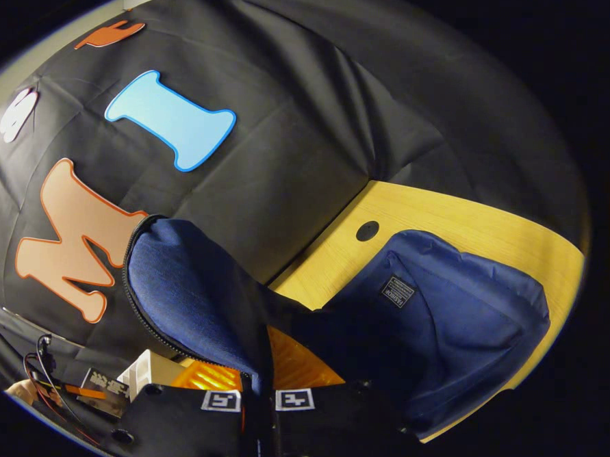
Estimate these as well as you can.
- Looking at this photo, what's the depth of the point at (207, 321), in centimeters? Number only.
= 8.0
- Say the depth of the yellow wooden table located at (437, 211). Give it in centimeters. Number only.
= 38.8
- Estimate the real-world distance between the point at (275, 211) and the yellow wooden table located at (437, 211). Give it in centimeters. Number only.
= 34.8
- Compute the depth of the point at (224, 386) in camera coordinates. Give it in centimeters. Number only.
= 6.7
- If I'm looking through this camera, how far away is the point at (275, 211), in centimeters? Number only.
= 47.5
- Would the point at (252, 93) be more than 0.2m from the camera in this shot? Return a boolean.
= True
